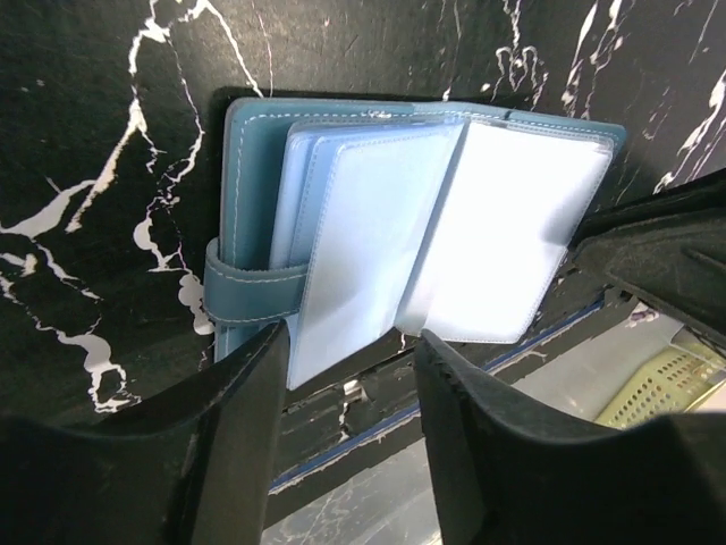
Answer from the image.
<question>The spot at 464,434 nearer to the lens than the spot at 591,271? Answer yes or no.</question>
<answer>Yes.</answer>
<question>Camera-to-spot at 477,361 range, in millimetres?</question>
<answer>Roughly 312 millimetres.</answer>
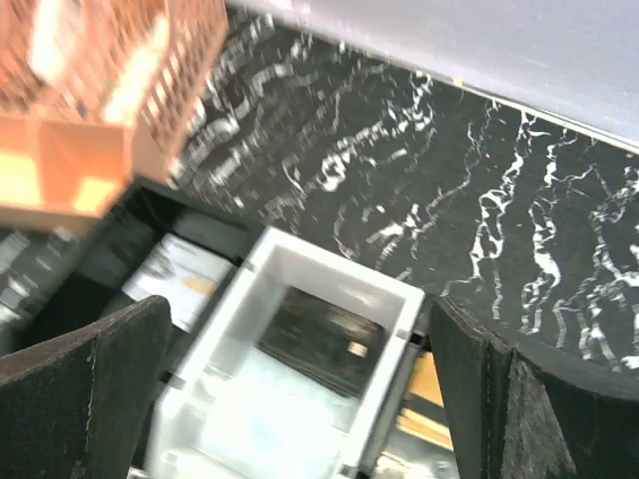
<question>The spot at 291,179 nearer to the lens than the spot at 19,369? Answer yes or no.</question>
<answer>No.</answer>
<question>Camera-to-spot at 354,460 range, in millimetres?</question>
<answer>Roughly 247 millimetres.</answer>
